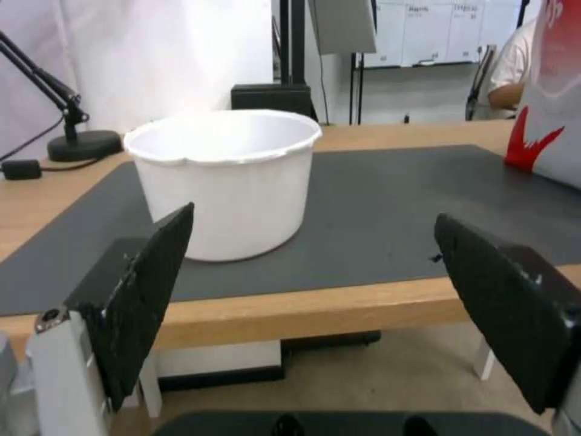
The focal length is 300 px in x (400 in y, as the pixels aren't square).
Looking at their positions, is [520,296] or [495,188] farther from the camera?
[495,188]

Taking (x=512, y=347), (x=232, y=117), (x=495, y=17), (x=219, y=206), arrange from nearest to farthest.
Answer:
(x=512, y=347) < (x=219, y=206) < (x=232, y=117) < (x=495, y=17)

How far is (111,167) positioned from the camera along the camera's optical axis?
0.607 meters

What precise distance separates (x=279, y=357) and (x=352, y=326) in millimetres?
934

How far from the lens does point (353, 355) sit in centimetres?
125.6

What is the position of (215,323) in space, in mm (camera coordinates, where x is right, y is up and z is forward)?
(-71, -75, 280)

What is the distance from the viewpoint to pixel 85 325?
73 mm

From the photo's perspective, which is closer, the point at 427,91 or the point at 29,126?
the point at 29,126

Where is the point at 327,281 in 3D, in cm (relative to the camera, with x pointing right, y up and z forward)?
(3.8, -5.0, 30.8)

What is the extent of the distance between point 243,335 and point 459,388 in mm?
1172

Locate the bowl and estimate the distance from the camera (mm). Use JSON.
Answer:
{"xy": [226, 182], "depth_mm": 291}

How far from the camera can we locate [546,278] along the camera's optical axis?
78mm

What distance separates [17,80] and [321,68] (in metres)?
2.373

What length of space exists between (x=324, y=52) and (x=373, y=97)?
45.36 inches

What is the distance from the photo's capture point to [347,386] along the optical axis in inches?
45.17

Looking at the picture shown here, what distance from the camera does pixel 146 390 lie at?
3.487 feet

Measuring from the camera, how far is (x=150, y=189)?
312mm

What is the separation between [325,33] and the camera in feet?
6.505
